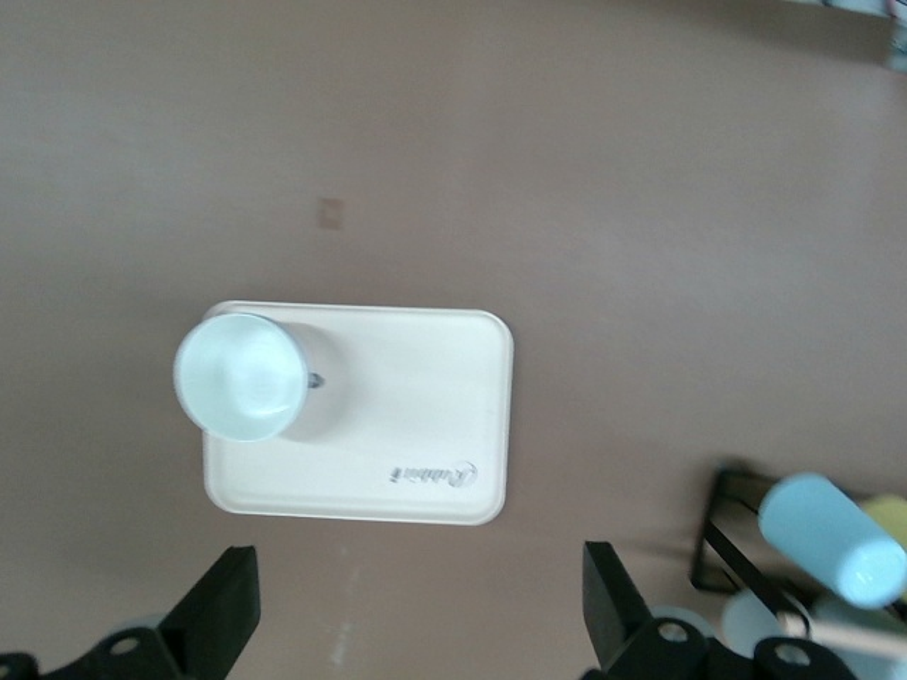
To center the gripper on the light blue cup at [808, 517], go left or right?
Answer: Right.
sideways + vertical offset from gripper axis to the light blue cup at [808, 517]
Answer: Right 29.1 cm, down 9.9 cm.
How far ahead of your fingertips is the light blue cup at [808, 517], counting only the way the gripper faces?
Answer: About 26.6 cm.
